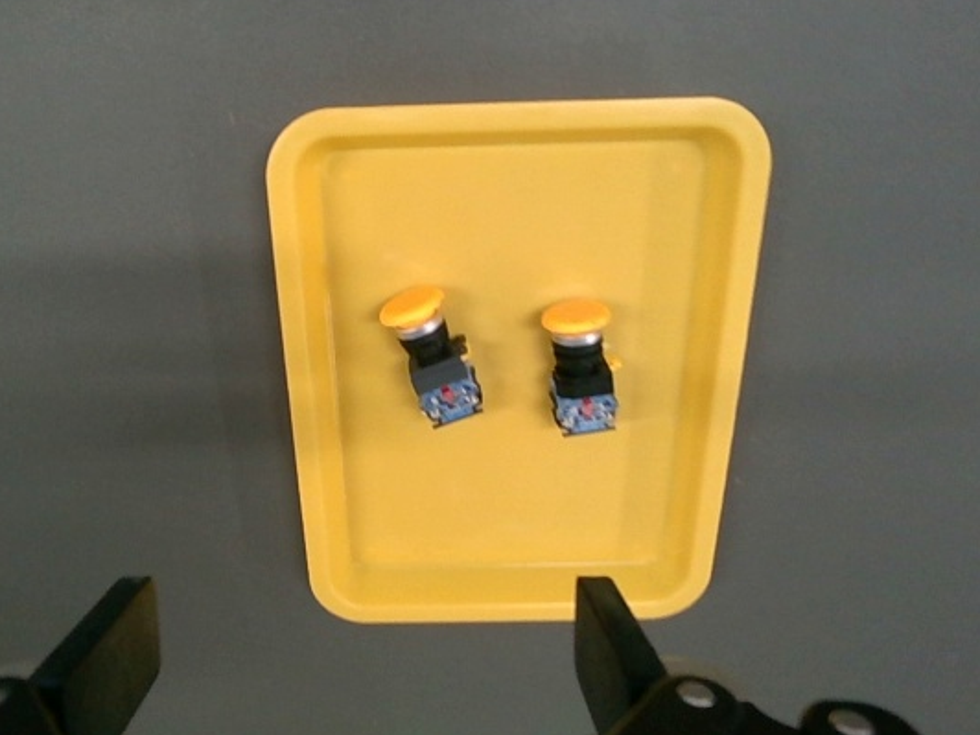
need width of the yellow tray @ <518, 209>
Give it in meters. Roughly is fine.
around 0.26 m
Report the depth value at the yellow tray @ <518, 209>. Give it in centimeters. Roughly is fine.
around 41 cm
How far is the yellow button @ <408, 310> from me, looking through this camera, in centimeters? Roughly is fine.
around 40 cm
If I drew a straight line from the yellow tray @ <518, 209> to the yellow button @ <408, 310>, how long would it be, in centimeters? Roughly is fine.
around 9 cm
